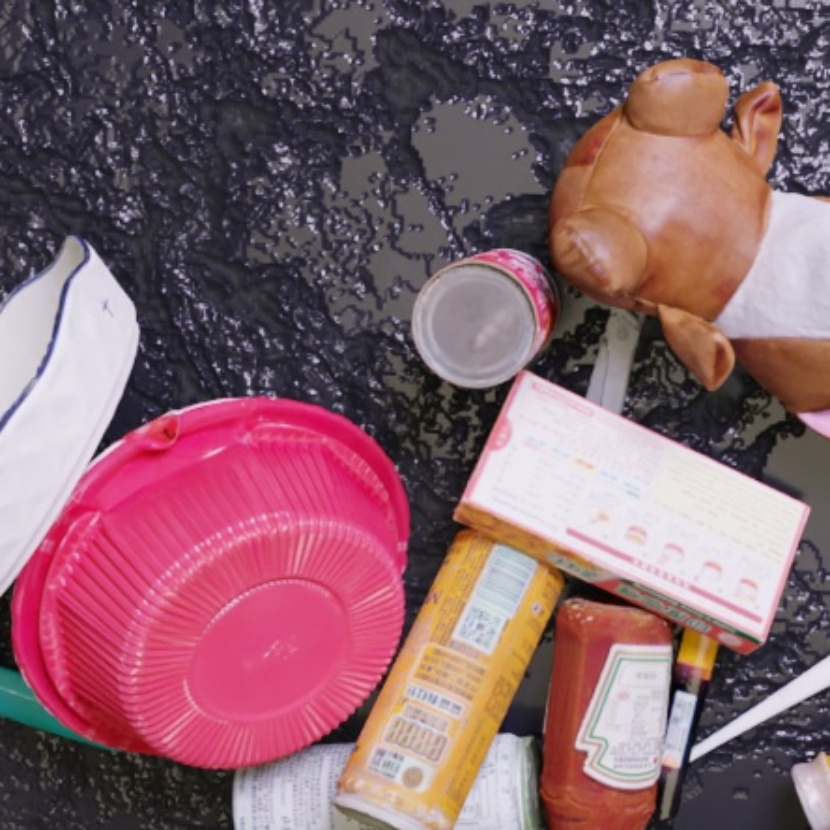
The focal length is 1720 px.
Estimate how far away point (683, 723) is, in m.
0.844
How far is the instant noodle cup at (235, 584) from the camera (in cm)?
77.9
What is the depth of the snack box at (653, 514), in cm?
81.1
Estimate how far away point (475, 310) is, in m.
0.743
